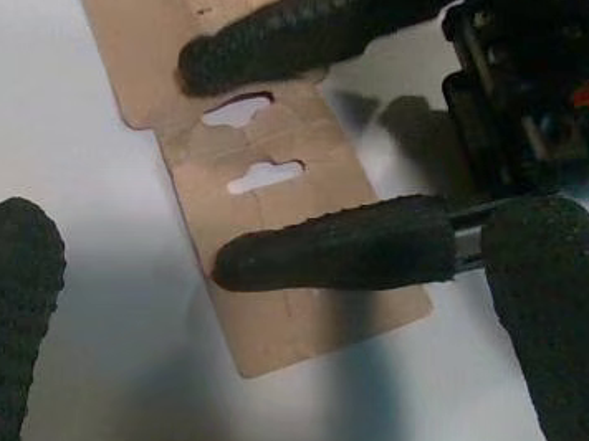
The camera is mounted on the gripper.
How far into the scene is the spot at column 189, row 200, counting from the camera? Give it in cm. 18.1 cm.
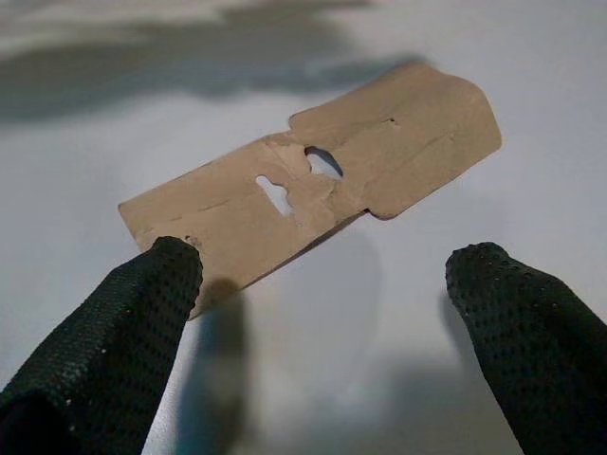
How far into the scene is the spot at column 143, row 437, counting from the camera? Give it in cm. 7.0 cm.
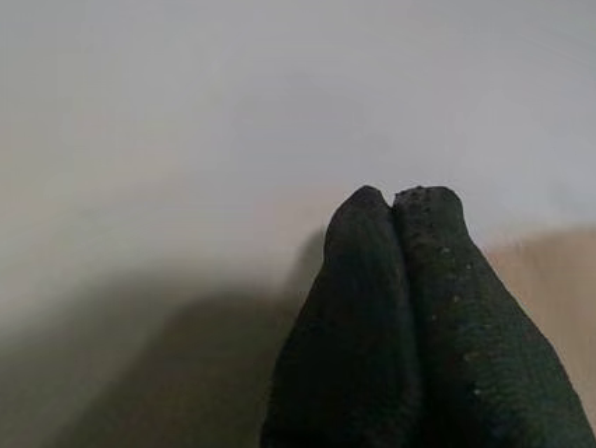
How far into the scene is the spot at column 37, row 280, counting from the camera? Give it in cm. 11.6 cm.
